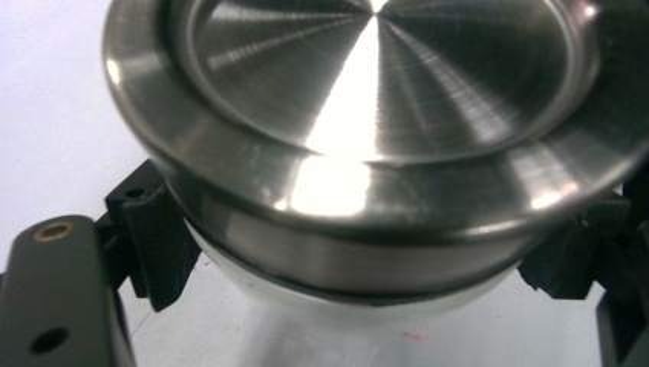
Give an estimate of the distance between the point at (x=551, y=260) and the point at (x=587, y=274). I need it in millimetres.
Roughly 7 millimetres in a straight line.
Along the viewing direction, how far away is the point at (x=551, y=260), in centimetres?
Looks like 7.7 centimetres.
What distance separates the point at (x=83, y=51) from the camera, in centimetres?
About 23.7 centimetres from the camera.
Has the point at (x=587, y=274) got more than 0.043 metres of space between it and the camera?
yes
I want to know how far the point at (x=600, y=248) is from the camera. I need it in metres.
It's roughly 0.070 metres from the lens.
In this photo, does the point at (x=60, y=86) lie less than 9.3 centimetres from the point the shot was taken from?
no
